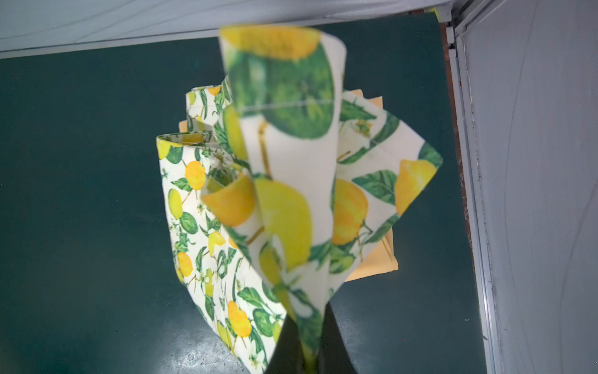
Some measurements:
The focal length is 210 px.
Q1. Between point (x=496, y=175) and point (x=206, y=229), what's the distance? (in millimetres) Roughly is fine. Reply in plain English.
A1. approx 339 mm

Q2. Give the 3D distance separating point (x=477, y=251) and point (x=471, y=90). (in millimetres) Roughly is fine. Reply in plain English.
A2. 206 mm

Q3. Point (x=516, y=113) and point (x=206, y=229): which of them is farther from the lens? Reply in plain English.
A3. Point (x=516, y=113), by depth.

